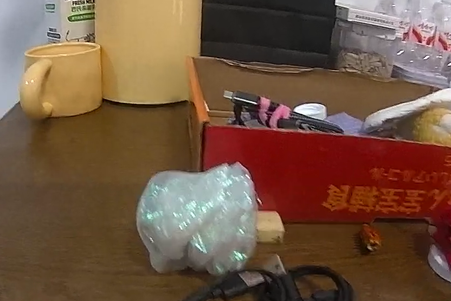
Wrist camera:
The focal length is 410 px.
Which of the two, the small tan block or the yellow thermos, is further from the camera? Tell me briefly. That's the yellow thermos.
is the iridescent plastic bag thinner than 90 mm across Yes.
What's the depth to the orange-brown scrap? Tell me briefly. 244 mm, roughly.
